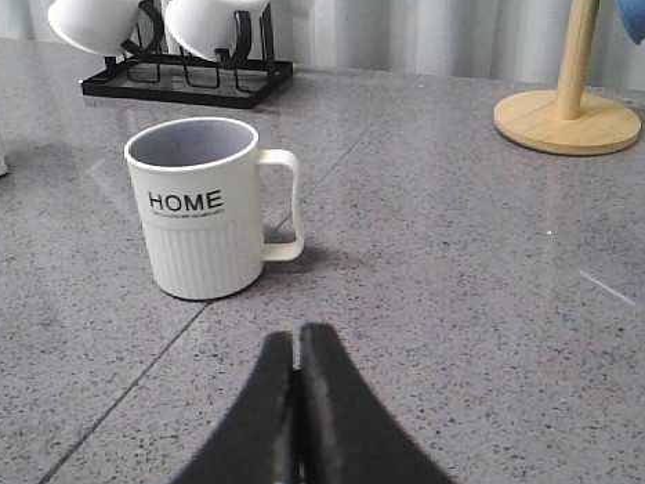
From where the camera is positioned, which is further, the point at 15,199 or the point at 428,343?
the point at 15,199

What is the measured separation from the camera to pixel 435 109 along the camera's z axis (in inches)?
27.73

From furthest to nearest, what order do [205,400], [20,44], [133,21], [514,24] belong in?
[20,44] > [514,24] > [133,21] > [205,400]

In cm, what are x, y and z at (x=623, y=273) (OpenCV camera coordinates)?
(19.3, 1.9, 45.4)

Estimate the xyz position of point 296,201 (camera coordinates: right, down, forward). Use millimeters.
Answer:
(-17, -26, 439)

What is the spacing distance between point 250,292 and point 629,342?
0.224m

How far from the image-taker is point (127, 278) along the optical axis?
46.2cm

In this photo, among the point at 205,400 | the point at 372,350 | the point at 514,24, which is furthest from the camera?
the point at 514,24

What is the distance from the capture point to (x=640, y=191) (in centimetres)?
54.5

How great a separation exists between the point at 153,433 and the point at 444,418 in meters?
0.146

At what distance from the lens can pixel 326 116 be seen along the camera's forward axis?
70.0 cm

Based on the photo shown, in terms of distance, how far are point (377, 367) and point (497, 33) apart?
0.548m

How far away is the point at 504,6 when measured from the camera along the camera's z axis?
2.550 ft

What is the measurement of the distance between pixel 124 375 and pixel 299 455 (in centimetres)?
31.1

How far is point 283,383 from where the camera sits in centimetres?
9.4

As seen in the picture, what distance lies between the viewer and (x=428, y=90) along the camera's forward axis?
2.470 ft

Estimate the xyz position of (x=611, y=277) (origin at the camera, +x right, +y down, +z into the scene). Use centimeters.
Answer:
(18.4, 2.2, 45.0)

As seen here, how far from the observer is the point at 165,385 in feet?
1.234

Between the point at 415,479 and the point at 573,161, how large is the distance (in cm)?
56.6

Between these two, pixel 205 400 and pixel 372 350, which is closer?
pixel 205 400

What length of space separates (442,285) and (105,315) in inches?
8.50

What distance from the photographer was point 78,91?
2.583ft

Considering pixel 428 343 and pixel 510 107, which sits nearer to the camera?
pixel 428 343
